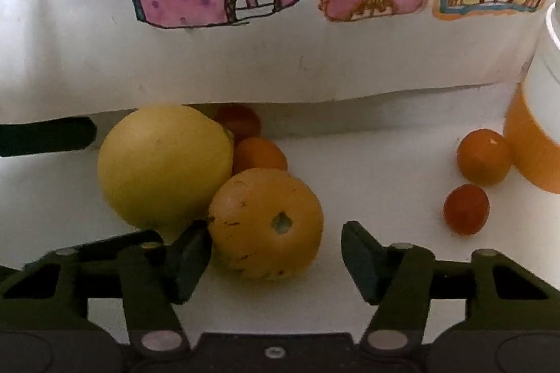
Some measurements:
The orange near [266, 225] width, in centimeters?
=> 4.6 cm
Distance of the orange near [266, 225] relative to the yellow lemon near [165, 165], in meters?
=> 0.046 m
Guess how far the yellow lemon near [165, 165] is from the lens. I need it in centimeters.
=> 15.0 cm
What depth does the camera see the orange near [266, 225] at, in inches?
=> 5.7 in
